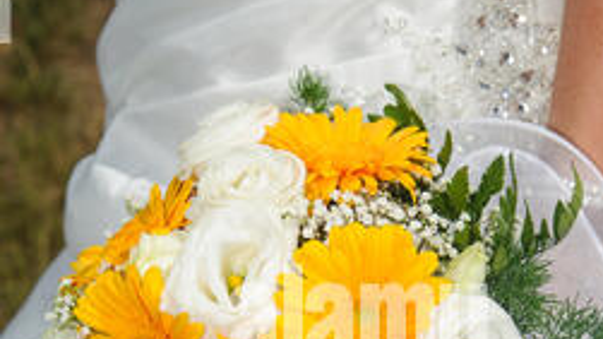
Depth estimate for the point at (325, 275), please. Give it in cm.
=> 70.1 centimetres
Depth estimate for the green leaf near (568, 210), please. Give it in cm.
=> 78.3 centimetres
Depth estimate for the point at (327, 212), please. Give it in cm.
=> 73.2 centimetres
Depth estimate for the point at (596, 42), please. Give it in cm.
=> 88.5 centimetres
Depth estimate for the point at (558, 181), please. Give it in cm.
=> 81.1 centimetres
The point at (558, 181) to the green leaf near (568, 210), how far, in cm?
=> 3.3 centimetres
